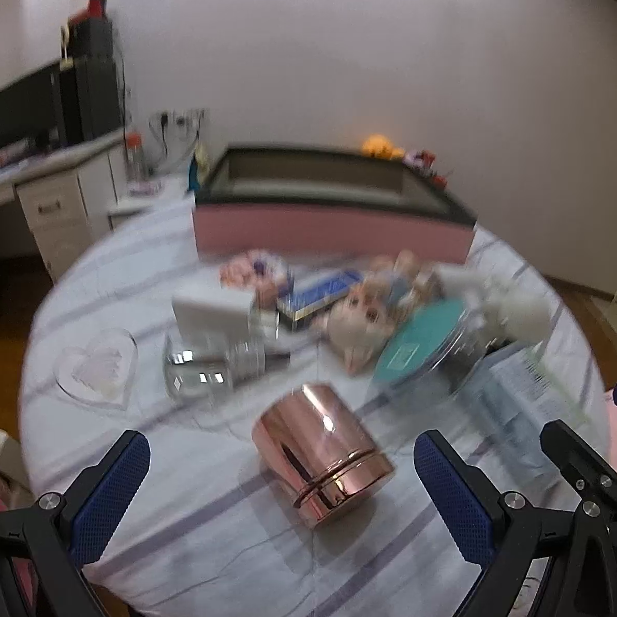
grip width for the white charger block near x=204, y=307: 31mm
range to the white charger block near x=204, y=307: 177mm
